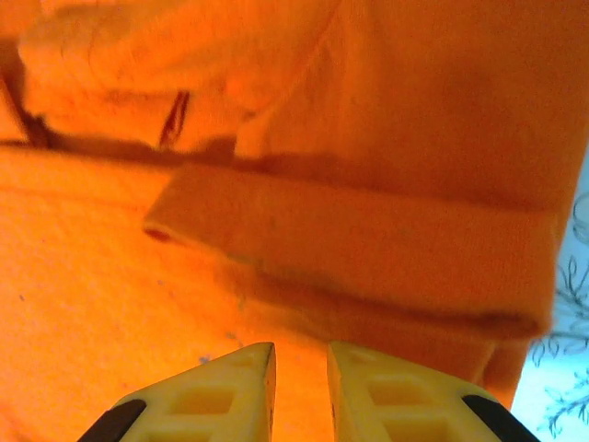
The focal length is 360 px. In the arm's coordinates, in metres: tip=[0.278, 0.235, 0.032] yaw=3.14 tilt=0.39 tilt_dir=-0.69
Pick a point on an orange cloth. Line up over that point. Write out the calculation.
Orange cloth: at (414, 92)
Where the gripper would land: (310, 341)
Gap right in the picture ≈ 0.025 m
Gap up in the picture ≈ 0.066 m
Picture right, in the arm's axes = (cos(yaw), sin(yaw)) = (cos(3.14), sin(3.14)) = (-1.000, 0.002)
Picture up, in the arm's axes = (-sin(yaw), cos(yaw)) = (-0.002, -1.000)
Move = gap right × picture right + gap up × picture up = 0.025 × (-1.000, 0.002) + 0.066 × (-0.002, -1.000) = (-0.025, -0.066) m
New position = tip + move = (0.278, 0.235) + (-0.025, -0.066) = (0.253, 0.169) m
Distance to move = √((-0.025)² + (-0.066)²) = 0.071 m
Already lined up (within 0.02 m)? 0.071 ≥ 0.02, so no
